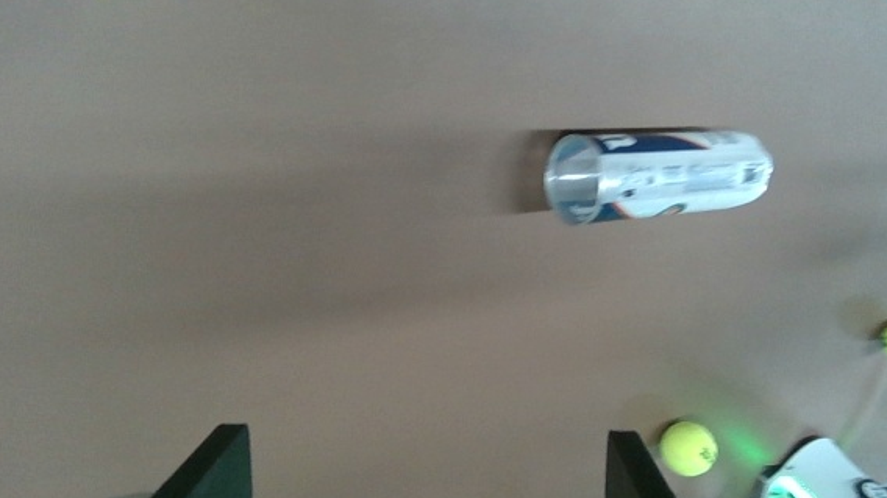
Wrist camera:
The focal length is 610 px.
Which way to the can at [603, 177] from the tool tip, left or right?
Right

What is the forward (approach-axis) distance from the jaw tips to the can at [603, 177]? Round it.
Approx. 32 cm

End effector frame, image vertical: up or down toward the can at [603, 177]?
Up

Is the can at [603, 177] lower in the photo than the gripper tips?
No

